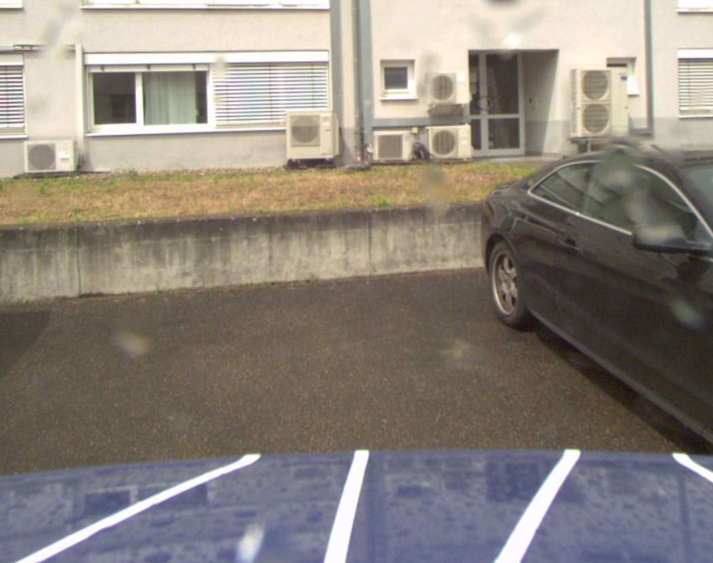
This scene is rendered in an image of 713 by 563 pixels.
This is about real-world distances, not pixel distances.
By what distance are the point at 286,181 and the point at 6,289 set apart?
528cm

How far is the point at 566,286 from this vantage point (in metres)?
3.62

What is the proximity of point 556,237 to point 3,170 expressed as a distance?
977 centimetres

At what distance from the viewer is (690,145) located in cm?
1246

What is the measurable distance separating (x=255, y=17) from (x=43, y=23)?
356cm

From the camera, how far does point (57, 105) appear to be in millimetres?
10270

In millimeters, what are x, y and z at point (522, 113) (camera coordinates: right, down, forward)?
(3720, -3733, 13427)

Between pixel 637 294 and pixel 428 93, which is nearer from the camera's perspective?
pixel 637 294

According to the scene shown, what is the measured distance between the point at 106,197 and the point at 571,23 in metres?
9.03

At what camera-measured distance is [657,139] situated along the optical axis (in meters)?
12.3

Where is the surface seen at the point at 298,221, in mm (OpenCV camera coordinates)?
(-610, -639, 6567)

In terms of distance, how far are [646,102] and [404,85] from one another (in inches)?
198

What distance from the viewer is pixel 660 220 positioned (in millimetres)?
2946

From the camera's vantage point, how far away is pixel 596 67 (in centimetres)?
1174

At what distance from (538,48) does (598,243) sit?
9063mm

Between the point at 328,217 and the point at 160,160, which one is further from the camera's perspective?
the point at 160,160

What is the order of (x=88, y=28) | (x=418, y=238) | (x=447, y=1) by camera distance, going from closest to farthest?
(x=418, y=238) < (x=88, y=28) < (x=447, y=1)

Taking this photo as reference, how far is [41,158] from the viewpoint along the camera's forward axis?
10.2 meters

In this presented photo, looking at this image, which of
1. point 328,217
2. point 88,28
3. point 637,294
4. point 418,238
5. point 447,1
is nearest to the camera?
point 637,294

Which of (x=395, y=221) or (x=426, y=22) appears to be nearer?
(x=395, y=221)

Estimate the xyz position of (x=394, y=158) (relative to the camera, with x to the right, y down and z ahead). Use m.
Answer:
(0.69, -2.20, 10.97)

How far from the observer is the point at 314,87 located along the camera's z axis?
35.9 ft

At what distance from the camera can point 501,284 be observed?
187 inches
